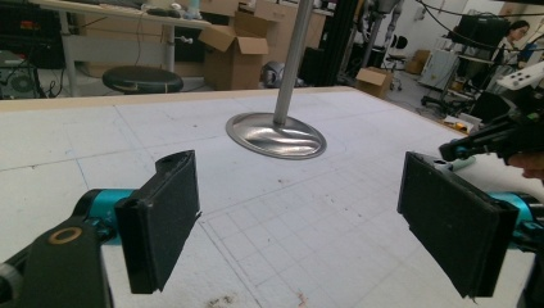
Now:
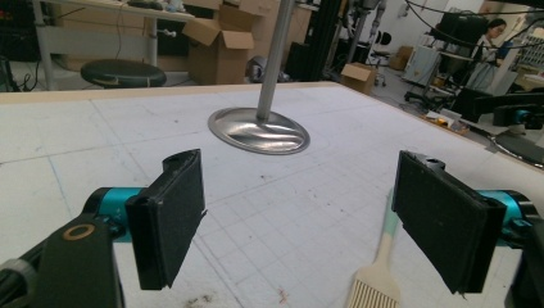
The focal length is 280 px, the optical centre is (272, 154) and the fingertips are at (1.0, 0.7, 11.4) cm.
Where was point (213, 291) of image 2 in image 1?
[234, 293]
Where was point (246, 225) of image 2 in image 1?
[265, 228]
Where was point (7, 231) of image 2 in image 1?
[40, 230]
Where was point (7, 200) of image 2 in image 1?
[40, 201]
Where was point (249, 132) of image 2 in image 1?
[266, 137]
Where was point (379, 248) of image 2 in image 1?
[397, 254]
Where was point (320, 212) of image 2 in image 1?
[337, 217]
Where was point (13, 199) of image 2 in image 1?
[46, 199]
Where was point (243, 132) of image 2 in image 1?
[260, 137]
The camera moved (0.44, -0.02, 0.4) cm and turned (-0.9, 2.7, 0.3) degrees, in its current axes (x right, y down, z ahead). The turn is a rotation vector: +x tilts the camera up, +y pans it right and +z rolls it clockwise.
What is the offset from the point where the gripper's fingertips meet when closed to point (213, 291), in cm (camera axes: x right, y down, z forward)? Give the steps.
In image 1: (234, 293)
Lens distortion: small
Without the rotation = (234, 293) rotated by (0.9, -2.7, -0.3) degrees = (222, 289)
Disparity in x = 222 - 213 = 9 px, too small to triangulate
Depth ≈ 18.0 cm
Right of the camera ≈ -3.8 cm
Down from the camera ≈ 9.0 cm
Offset = (right, down, depth) - fingertips = (-3.8, 9.0, 18.0) - (1.0, 0.7, 11.4) = (-4.8, 8.3, 6.6) cm
Is that point where the fingertips would close? no
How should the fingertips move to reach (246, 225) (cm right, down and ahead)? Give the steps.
In image 1: (265, 228)
Lens distortion: small
Without the rotation = (265, 228) rotated by (0.9, -2.7, -0.3) degrees = (252, 224)
Disparity in x = 252 - 246 = 6 px, too small to triangulate
Depth ≈ 23.8 cm
Right of the camera = (x - centre x) * depth / focal length = (246 - 272) * 23.8 / 280 = -2.2 cm
Down from the camera = (y - centre y) * depth / focal length = (225 - 154) * 23.8 / 280 = 6.0 cm
Offset = (right, down, depth) - fingertips = (-2.2, 6.0, 23.8) - (1.0, 0.7, 11.4) = (-3.2, 5.3, 12.4) cm
Is that point where the fingertips would close? no
